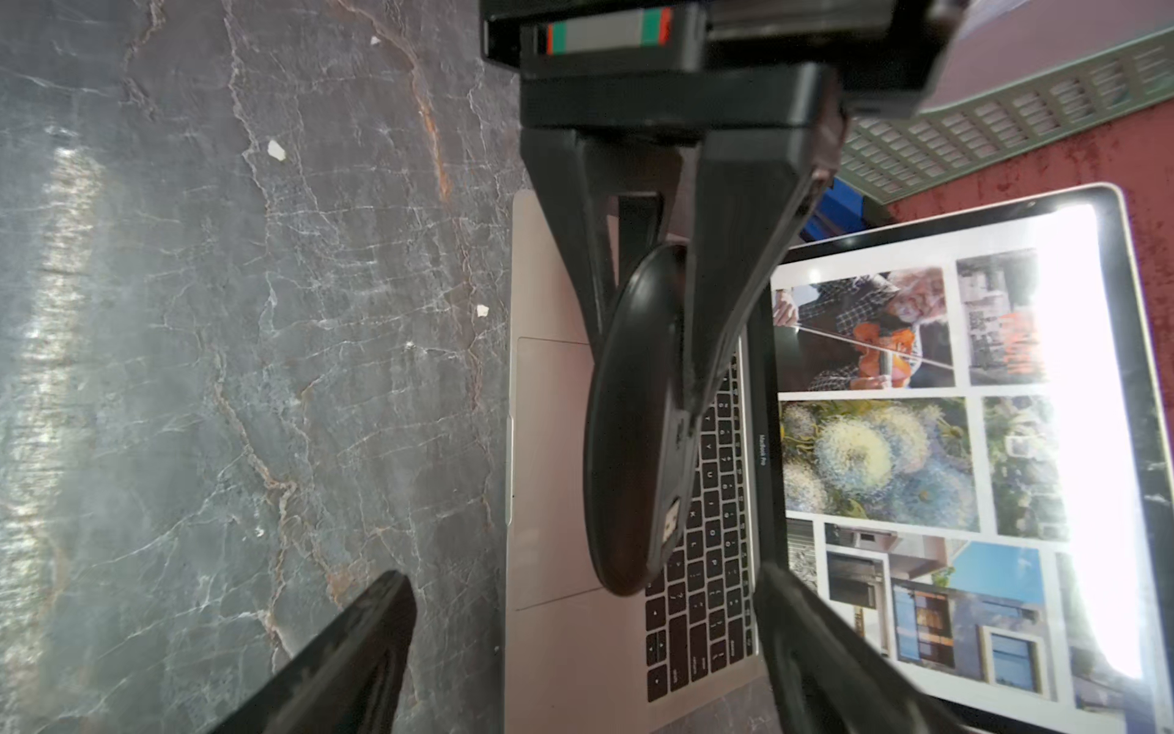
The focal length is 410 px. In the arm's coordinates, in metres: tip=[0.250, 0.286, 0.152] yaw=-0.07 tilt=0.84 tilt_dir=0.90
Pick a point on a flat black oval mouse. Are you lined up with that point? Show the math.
Flat black oval mouse: at (634, 433)
Where the gripper would land if lowered vertically: (437, 512)
Gap right in the picture ≈ 0.020 m
Gap up in the picture ≈ 0.034 m
Picture right, in the arm's axes = (cos(yaw), sin(yaw)) = (cos(-0.07), sin(-0.07)) = (0.998, -0.070)
Picture up, in the arm's axes = (-sin(yaw), cos(yaw)) = (0.070, 0.998)
Move = gap right × picture right + gap up × picture up = 0.020 × (0.998, -0.070) + 0.034 × (0.070, 0.998) = (0.022, 0.033) m
New position = tip + move = (0.250, 0.286) + (0.022, 0.033) = (0.272, 0.319) m
Distance to move = √(0.022² + 0.033²) = 0.040 m
Lined up (within 0.02 m)? 0.040 ≥ 0.02, so no
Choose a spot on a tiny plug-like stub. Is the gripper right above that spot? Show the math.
Tiny plug-like stub: at (671, 522)
Where the gripper would land if lowered vertically: (437, 512)
Gap right in the picture ≈ 0.047 m
Gap up in the picture ≈ 0.008 m (as if seen from straight overhead; perspective puts the point's pixel below the landing spot)
Picture right, in the arm's axes = (cos(yaw), sin(yaw)) = (cos(-0.07), sin(-0.07)) = (0.998, -0.070)
Picture up, in the arm's axes = (-sin(yaw), cos(yaw)) = (0.070, 0.998)
Move = gap right × picture right + gap up × picture up = 0.047 × (0.998, -0.070) + 0.008 × (0.070, 0.998) = (0.047, 0.005) m
New position = tip + move = (0.250, 0.286) + (0.047, 0.005) = (0.297, 0.291) m
Distance to move = √(0.047² + 0.005²) = 0.047 m
Lined up (within 0.02 m)? 0.047 ≥ 0.02, so no
